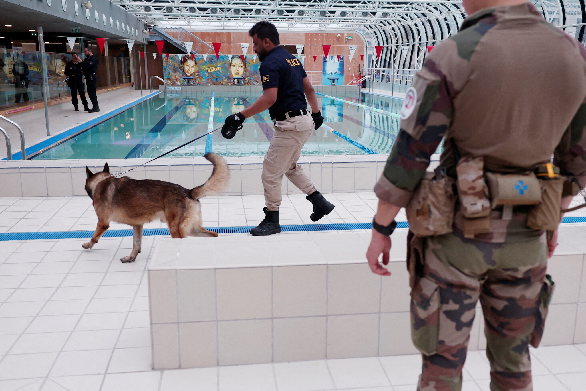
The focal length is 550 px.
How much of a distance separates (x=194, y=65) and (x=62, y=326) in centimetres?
2628

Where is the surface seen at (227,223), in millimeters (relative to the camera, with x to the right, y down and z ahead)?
(-541, 236, 4598)

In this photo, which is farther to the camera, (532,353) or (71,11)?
(71,11)

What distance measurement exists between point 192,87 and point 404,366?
24166 millimetres

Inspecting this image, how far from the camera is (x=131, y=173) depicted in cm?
549

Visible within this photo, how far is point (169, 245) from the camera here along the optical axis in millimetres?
2658

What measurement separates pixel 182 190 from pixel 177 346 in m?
1.35

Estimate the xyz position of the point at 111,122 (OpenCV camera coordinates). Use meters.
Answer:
(-3.89, -1.56, 12.03)

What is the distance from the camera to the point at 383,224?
1.47 metres

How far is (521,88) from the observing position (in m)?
1.31

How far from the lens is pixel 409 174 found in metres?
1.41

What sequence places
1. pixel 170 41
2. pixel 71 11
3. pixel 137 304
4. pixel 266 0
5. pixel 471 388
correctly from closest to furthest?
pixel 471 388
pixel 137 304
pixel 71 11
pixel 266 0
pixel 170 41

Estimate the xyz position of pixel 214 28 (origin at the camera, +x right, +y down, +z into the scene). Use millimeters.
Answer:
(-4651, -9916, 33512)

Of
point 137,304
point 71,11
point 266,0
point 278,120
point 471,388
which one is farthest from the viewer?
point 266,0

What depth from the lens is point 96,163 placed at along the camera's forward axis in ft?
18.2

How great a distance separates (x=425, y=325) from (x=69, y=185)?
488cm

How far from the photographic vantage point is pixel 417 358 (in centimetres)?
242

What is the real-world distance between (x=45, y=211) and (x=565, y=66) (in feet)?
15.3

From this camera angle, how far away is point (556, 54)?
4.35 ft

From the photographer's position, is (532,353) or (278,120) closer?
(532,353)

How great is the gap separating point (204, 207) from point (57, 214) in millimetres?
1277

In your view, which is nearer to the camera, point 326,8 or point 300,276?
point 300,276

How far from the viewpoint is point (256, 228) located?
417cm
